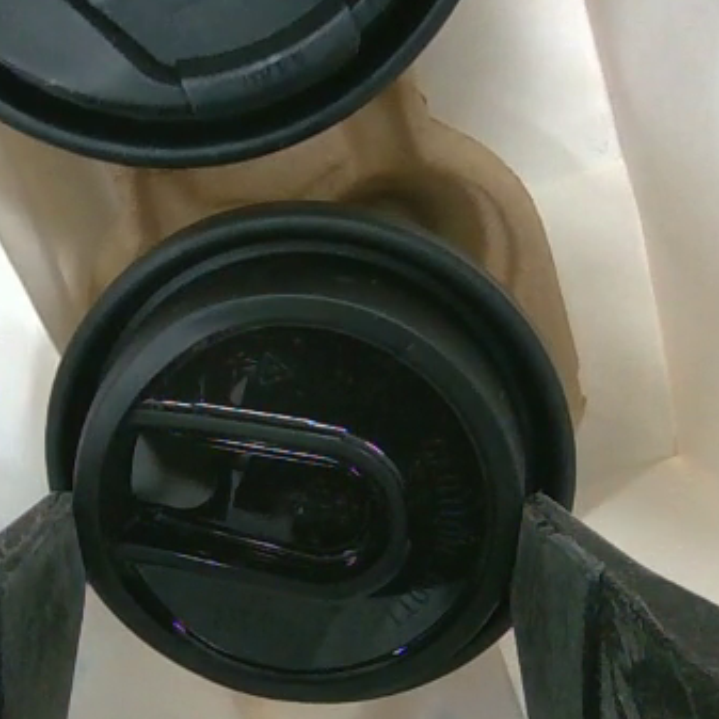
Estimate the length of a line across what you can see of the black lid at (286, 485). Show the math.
Physical size: about 7.8 cm
Edges: (196, 671), (412, 231)
Size in the image = sqrt((412 - 196)^2 + (671 - 231)^2) = 490 px
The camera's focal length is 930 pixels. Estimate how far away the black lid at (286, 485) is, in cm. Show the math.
Depth = focal length * physical size / size in the image = 930 * 7.8 / 490 = 14.8 cm
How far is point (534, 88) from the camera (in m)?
0.24
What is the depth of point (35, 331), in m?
0.25
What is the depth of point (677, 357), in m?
0.27
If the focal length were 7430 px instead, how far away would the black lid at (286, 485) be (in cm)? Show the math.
Depth = focal length * physical size / size in the image = 7430 * 7.8 / 490 = 118.3 cm
